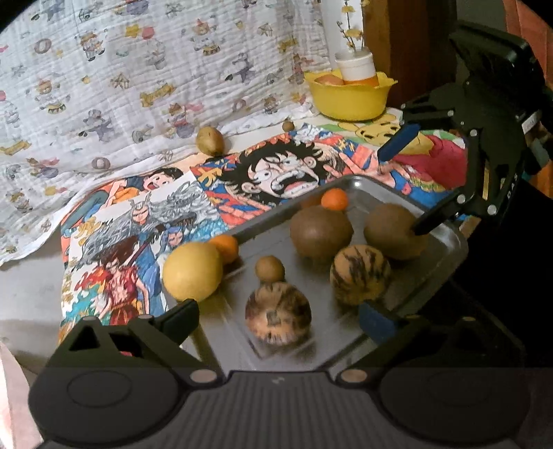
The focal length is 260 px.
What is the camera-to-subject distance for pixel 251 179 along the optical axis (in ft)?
1.30

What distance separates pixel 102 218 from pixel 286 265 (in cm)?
33.0

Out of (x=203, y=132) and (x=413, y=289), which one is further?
(x=203, y=132)

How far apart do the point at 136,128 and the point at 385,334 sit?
1.645ft

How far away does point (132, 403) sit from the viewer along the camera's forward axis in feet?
0.14

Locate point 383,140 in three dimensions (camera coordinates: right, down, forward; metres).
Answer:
(0.207, -0.197, 0.451)

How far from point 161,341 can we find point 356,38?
0.65m

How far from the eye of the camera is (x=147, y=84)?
35.9cm

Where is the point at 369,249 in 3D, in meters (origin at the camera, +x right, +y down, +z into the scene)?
(0.075, 0.008, 0.203)

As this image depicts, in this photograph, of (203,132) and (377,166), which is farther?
(203,132)

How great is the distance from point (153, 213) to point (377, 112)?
19.98 inches

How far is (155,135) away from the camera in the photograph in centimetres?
42.7

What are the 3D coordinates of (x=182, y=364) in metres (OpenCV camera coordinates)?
(-0.028, 0.036, 0.064)

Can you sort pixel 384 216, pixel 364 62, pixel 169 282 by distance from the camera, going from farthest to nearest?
pixel 364 62
pixel 384 216
pixel 169 282

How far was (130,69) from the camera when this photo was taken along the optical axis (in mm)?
322

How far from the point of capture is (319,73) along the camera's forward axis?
21.77 inches

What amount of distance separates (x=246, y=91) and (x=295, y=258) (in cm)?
40.7

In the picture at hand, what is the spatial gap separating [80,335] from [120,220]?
348 mm

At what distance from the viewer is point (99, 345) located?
0.07 meters

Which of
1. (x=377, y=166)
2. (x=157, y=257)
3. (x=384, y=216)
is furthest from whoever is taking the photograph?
(x=377, y=166)

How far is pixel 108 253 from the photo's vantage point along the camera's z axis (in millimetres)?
302

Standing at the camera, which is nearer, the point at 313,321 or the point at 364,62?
the point at 313,321

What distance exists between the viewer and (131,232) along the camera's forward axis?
339 mm
